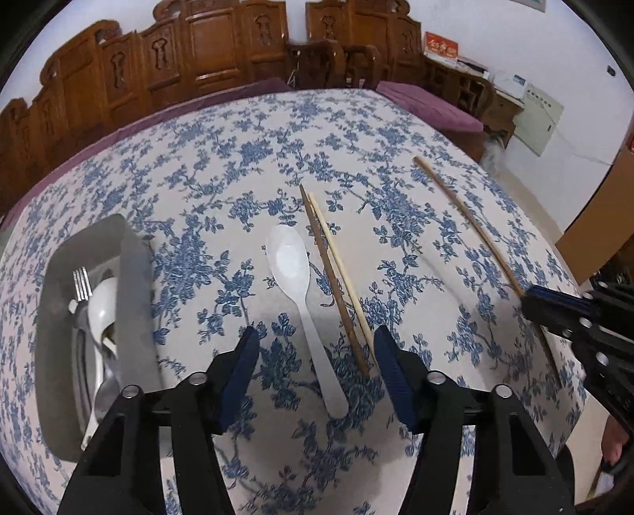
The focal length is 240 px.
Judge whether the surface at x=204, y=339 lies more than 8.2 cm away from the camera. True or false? True
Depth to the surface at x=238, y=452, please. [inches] That's 4.9 in.
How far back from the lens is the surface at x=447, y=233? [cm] 23.7 cm from the camera.
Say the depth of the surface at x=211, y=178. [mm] About 271 mm.
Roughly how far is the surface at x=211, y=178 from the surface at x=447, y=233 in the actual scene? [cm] Around 28.8 cm, point to point.
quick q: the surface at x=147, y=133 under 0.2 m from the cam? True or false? False
